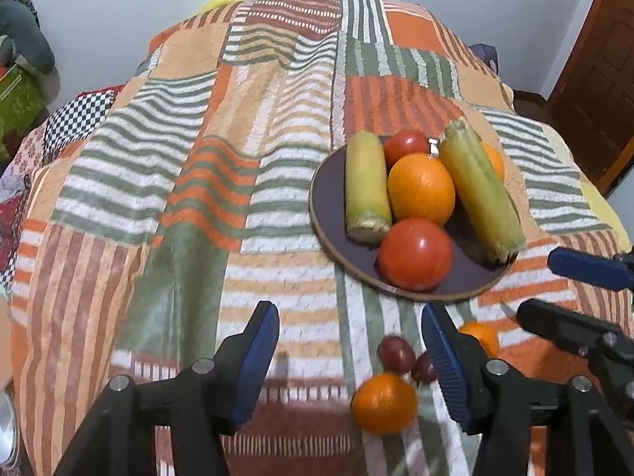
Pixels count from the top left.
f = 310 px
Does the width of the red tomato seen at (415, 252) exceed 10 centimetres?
No
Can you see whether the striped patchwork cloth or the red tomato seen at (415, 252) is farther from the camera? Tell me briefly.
The striped patchwork cloth.
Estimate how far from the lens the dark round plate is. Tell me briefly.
Around 22 centimetres.
